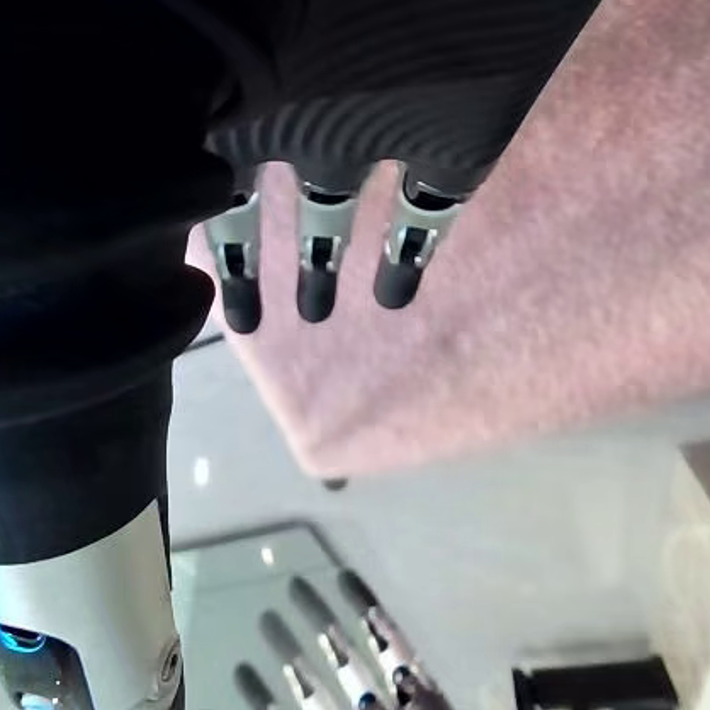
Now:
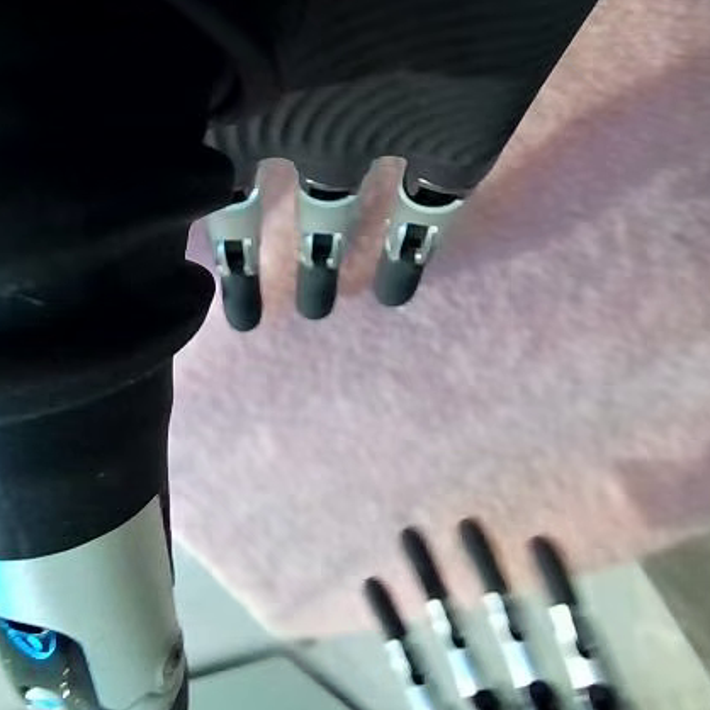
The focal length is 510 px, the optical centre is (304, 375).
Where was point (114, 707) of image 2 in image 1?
on the gripper
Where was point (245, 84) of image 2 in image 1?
on the gripper
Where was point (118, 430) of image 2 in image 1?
on the gripper
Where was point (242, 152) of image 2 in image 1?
on the gripper
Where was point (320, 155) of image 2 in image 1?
on the gripper
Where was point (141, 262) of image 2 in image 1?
on the gripper
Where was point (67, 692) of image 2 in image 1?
on the gripper
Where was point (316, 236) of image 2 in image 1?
on the gripper
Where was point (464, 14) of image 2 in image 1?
on the gripper
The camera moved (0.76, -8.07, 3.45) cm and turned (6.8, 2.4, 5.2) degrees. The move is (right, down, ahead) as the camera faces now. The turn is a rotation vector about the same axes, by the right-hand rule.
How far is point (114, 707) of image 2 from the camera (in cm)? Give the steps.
Same point in image 1: it moves with the camera, so can't triangulate
Depth by eye ≈ 7.9 cm
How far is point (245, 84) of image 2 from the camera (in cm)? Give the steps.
Same point in image 1: it moves with the camera, so can't triangulate
Depth by eye ≈ 5.5 cm
